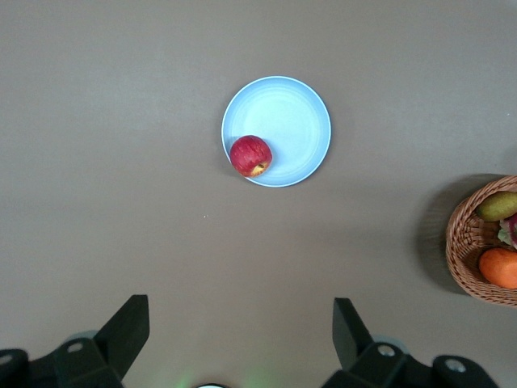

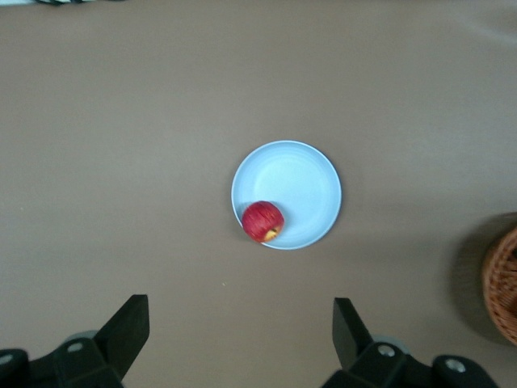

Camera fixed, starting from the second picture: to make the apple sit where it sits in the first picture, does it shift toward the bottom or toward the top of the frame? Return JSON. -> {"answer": "toward the top"}
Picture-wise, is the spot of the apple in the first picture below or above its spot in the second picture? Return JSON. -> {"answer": "above"}
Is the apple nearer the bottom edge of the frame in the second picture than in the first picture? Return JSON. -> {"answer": "yes"}
